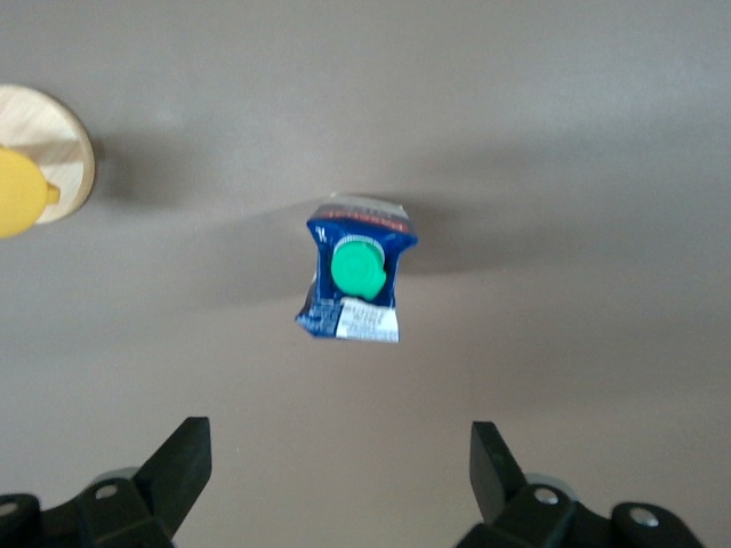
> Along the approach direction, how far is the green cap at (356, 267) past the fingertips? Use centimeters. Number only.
10.4
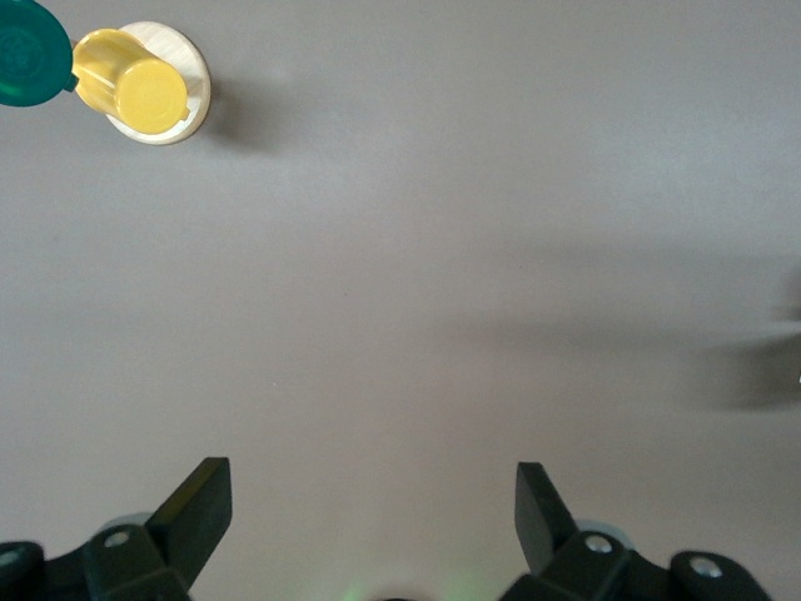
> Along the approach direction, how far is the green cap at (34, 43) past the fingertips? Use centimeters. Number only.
13.8
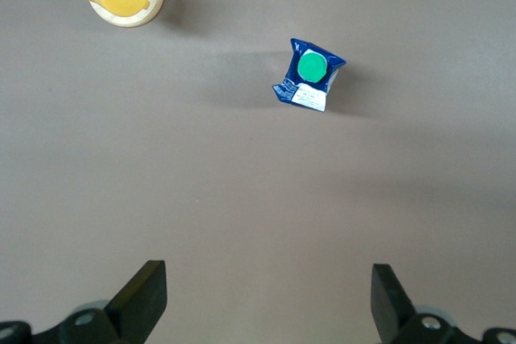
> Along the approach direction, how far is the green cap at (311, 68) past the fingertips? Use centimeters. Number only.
23.9
